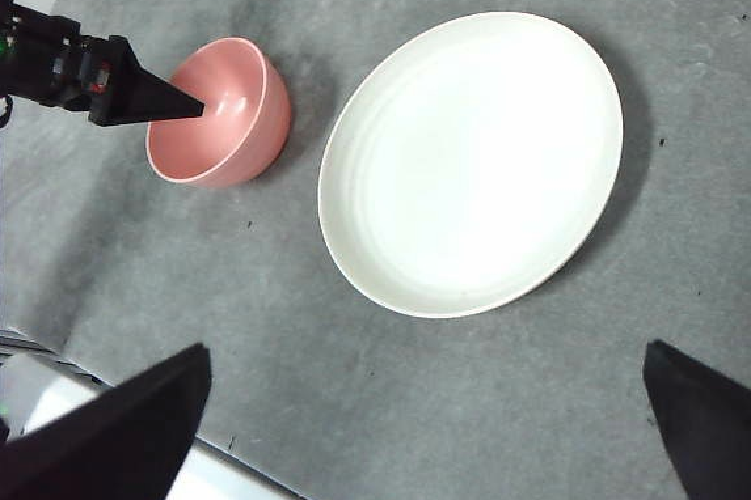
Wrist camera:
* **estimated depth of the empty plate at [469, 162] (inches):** 14.7
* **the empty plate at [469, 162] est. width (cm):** 19.9
